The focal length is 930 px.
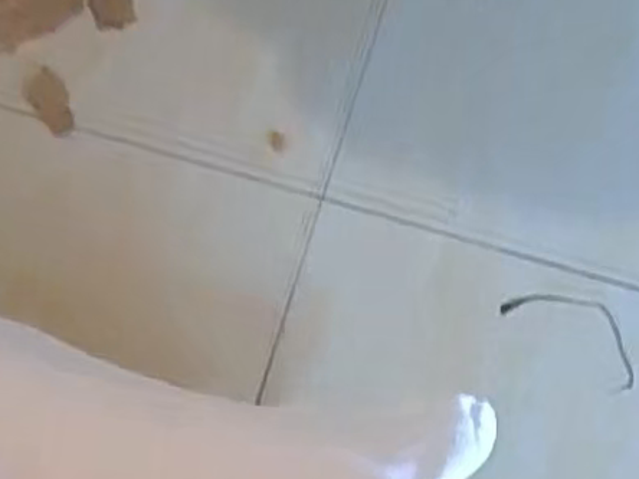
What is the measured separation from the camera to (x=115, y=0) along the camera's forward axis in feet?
3.396

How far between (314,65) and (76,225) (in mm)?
297

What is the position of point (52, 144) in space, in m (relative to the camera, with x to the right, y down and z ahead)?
(-0.277, -0.098, 1.011)

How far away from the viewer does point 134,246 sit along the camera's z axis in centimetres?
97.4

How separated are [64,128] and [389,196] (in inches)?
13.77

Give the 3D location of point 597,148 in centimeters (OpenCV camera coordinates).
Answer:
(29.3, -9.6, 96.9)

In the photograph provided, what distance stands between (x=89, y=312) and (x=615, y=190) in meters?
0.553

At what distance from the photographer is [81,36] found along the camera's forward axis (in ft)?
3.385

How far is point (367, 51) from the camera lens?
0.999 m

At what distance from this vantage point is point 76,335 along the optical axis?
0.949 metres

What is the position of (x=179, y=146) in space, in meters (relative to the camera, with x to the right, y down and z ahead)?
(-0.146, -0.097, 1.004)

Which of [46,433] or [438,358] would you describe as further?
[438,358]

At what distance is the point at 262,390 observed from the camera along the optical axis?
95.5 centimetres

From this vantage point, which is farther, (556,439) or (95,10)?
(95,10)

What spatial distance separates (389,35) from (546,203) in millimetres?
243

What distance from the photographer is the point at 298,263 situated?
0.973 metres

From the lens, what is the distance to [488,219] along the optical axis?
96.8 centimetres

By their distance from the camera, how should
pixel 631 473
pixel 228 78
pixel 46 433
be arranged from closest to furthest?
pixel 46 433
pixel 631 473
pixel 228 78

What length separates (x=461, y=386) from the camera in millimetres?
951

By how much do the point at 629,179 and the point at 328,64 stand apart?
33.9 centimetres

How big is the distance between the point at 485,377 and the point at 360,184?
0.239 m

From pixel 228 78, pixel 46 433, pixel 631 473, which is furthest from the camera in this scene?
pixel 228 78

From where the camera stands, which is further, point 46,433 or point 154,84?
point 154,84
